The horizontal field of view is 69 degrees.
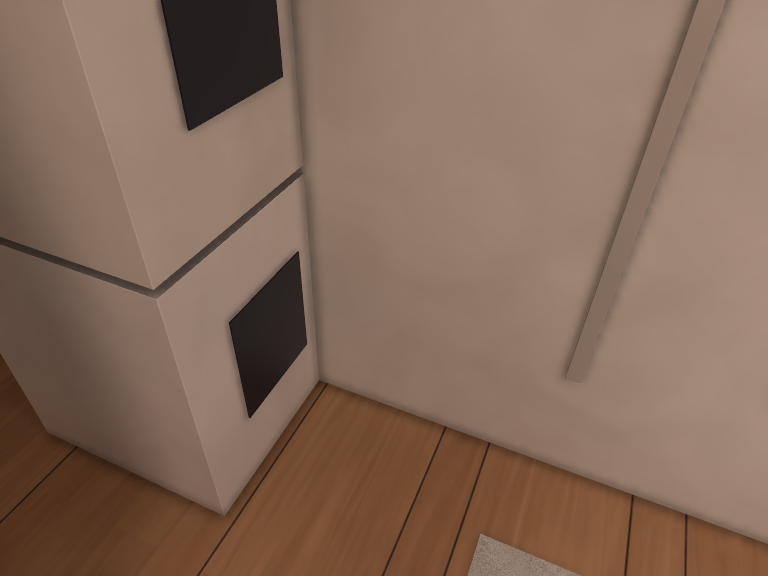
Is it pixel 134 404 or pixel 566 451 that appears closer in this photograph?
pixel 134 404

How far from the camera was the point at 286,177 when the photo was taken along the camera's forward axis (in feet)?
3.98

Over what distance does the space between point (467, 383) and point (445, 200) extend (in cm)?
54.0

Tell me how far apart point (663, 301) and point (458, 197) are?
1.496ft

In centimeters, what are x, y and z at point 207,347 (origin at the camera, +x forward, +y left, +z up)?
(111.1, 35.3, -11.9)

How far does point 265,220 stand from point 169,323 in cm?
31.5

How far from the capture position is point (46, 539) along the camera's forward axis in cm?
133.5

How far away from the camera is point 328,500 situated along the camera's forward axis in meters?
1.43

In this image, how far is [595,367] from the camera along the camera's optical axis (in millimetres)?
1265

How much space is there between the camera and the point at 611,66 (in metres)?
0.89

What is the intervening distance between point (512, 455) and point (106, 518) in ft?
3.50

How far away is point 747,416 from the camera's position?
46.33 inches

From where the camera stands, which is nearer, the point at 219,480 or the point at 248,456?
the point at 219,480

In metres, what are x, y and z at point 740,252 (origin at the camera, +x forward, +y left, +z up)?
(0.982, -0.631, 0.063)

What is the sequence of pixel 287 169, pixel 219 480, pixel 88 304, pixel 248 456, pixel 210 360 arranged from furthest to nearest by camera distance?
1. pixel 248 456
2. pixel 219 480
3. pixel 287 169
4. pixel 210 360
5. pixel 88 304

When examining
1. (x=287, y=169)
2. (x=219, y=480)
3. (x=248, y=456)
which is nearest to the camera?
(x=287, y=169)

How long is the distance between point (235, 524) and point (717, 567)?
116.8cm

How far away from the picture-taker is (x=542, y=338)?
4.193ft

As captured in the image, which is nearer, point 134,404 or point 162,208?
point 162,208

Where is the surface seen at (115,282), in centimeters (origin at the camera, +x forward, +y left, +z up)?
(96.2, 46.6, 1.0)

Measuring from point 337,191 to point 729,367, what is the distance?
90.5 cm

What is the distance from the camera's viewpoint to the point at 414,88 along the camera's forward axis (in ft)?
3.44

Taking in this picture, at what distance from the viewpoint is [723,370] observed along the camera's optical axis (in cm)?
113.5
